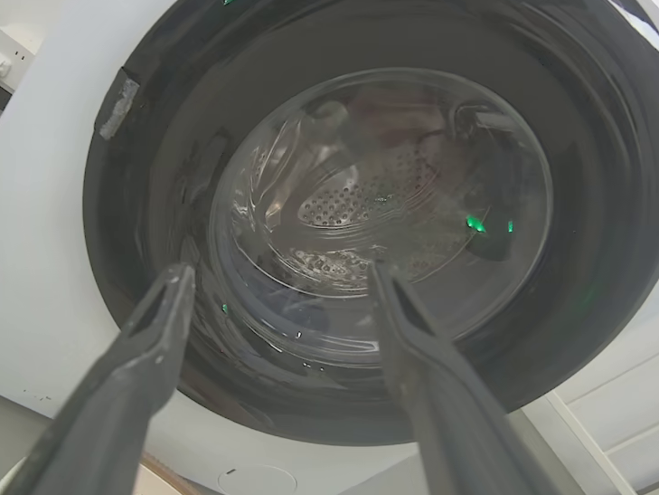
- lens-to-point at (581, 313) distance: 43.8 centimeters.
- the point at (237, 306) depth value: 44.6 centimeters.
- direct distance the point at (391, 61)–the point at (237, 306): 26.8 centimeters.
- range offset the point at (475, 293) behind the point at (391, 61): 14.3 centimeters.
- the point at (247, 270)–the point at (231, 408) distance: 15.8 centimeters.
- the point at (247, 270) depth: 45.1 centimeters.
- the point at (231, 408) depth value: 47.8 centimeters.
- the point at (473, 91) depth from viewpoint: 35.7 centimeters.
